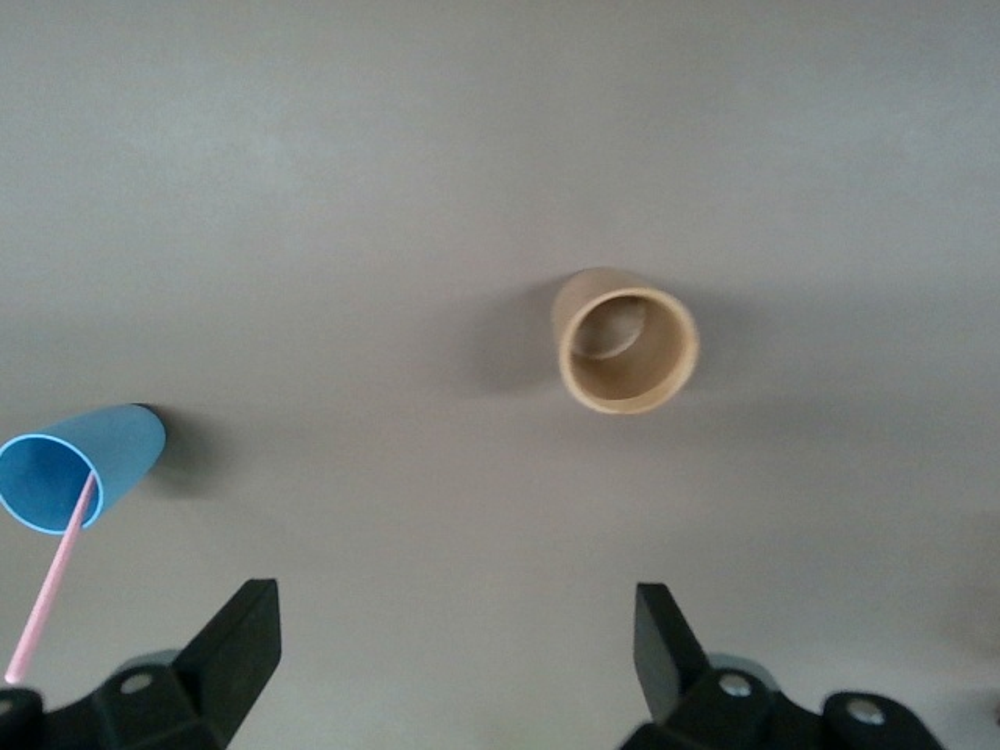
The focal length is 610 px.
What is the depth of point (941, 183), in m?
0.457
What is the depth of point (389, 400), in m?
0.514
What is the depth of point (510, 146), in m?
0.456
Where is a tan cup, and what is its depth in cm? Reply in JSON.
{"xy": [627, 336], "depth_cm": 48.9}
